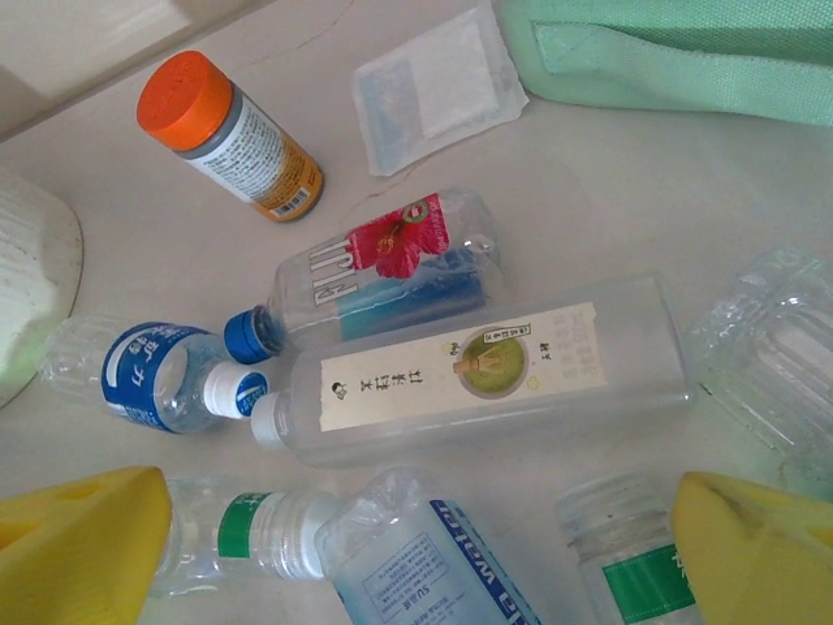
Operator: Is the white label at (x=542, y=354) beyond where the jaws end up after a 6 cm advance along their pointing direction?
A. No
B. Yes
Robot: B
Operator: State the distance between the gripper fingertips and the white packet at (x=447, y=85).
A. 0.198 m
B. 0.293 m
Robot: B
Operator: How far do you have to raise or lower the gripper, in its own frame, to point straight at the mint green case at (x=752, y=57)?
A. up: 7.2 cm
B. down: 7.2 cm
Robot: A
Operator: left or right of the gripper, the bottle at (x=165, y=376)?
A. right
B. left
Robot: B
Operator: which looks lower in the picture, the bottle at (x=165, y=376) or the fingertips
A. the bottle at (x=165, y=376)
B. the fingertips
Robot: B
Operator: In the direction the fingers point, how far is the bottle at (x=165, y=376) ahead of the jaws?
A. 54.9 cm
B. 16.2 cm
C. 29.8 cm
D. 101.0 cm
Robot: B
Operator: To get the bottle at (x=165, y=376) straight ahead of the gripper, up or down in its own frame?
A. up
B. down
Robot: B
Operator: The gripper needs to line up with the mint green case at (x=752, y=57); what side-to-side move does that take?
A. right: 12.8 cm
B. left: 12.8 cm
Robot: A
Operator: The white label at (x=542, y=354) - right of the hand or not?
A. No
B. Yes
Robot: B
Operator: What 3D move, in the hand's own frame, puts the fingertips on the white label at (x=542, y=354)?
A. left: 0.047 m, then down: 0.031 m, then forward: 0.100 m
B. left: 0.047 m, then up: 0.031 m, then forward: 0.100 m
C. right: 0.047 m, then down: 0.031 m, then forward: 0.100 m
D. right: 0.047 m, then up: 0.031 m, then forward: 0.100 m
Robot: C
